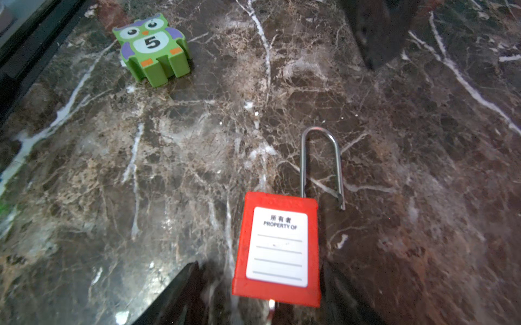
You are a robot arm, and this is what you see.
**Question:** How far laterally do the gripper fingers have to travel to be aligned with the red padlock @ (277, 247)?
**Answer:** right: 0.011 m

